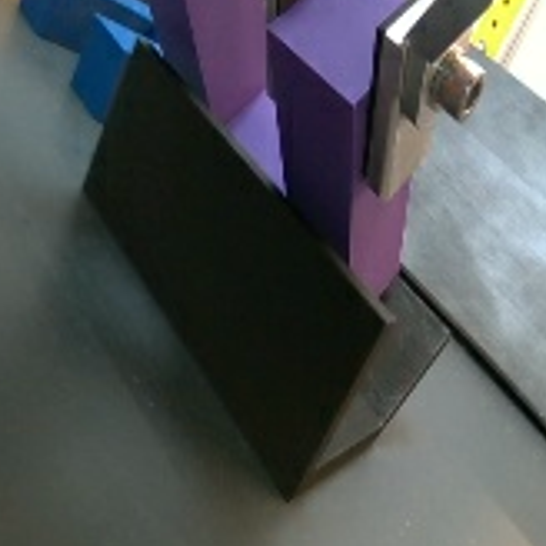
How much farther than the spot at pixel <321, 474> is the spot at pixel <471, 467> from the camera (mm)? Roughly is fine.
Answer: 66 mm, approximately.
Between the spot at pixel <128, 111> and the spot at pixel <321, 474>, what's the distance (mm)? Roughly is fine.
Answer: That's roughly 114 mm.
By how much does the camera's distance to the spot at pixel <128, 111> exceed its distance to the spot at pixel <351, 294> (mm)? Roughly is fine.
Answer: by 49 mm
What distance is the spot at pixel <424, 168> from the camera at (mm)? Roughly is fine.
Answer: It's roughly 407 mm from the lens.
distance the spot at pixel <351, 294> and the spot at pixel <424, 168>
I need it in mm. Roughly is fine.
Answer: I'd say 296 mm.
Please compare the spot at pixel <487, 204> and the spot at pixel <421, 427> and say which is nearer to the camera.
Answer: the spot at pixel <421, 427>
